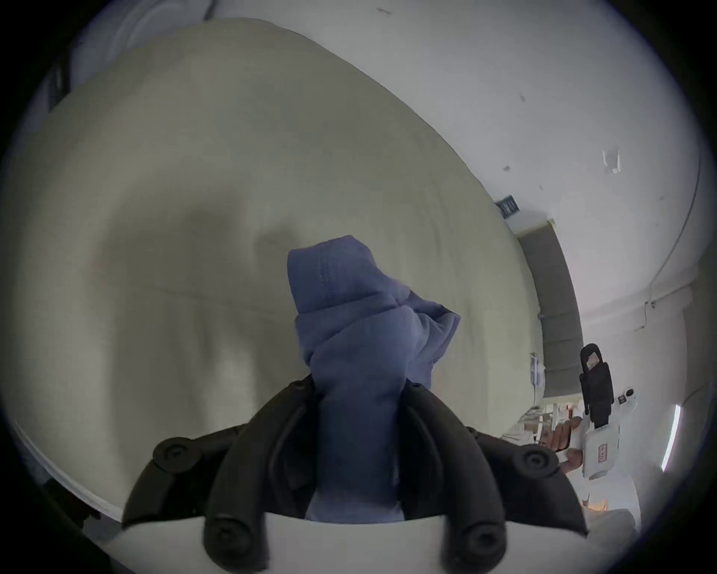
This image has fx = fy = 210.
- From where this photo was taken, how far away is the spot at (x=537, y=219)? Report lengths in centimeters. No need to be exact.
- 113 centimeters
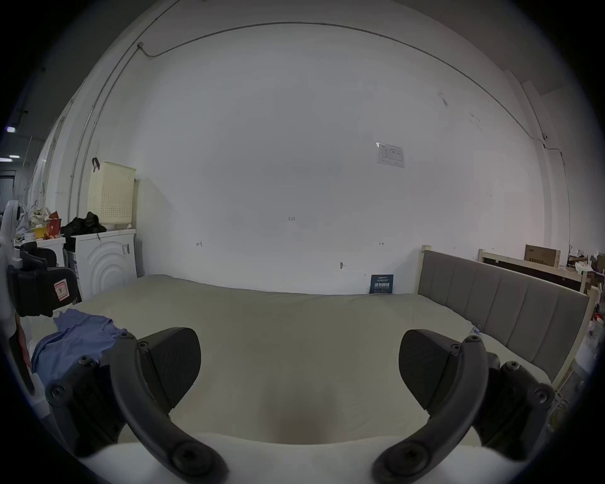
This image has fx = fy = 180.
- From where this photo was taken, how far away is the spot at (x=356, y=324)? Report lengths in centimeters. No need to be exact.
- 71 centimeters
